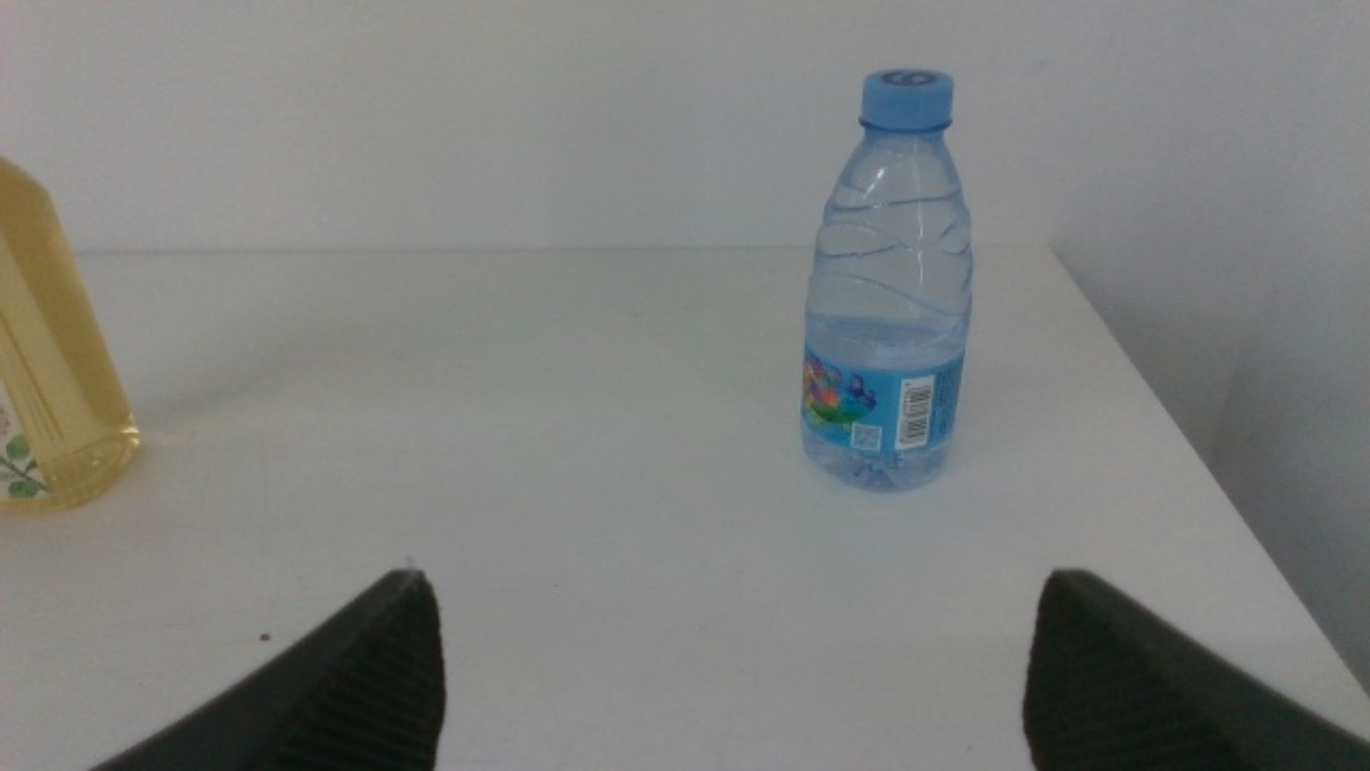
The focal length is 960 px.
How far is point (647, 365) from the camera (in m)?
0.51
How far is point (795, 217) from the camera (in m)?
0.61
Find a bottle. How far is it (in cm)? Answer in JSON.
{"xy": [887, 313], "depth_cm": 36.0}
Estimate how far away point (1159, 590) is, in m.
0.35
